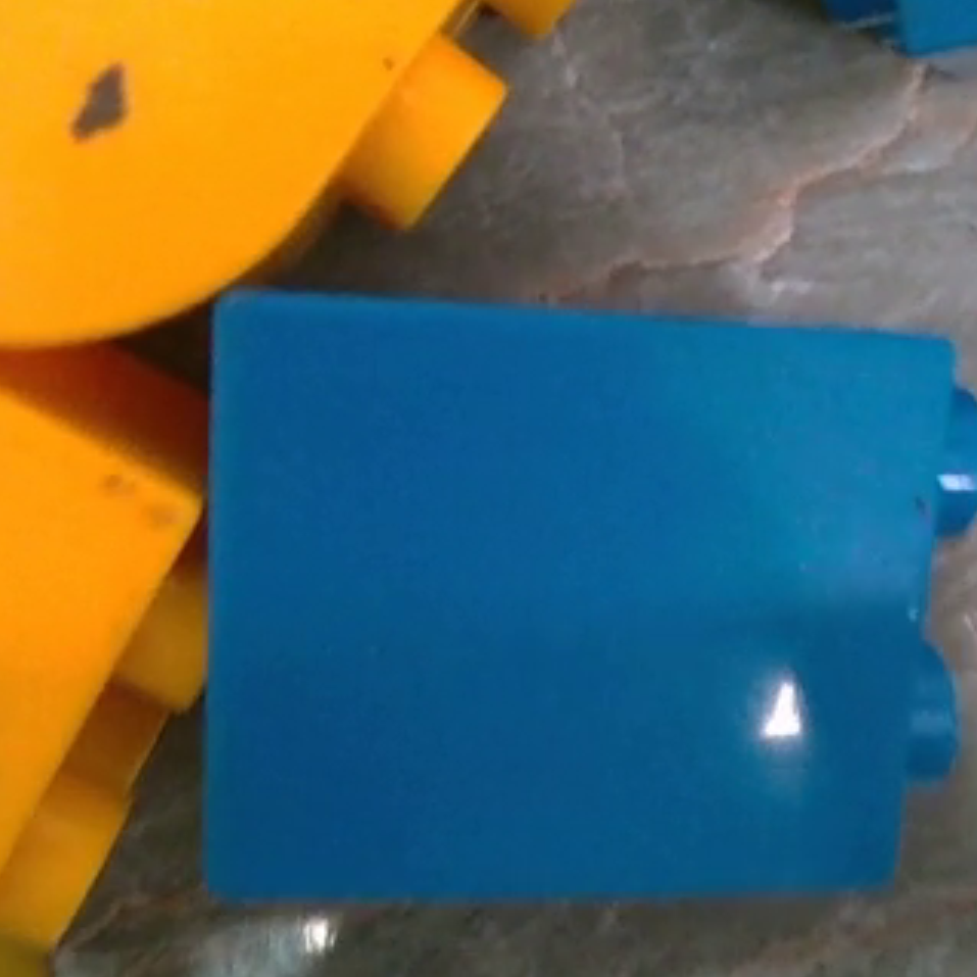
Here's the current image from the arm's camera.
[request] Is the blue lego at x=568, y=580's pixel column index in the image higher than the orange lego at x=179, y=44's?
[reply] yes
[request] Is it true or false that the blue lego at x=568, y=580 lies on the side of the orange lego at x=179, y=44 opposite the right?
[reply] false
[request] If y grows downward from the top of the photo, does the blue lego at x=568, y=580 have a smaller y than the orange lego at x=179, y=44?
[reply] no
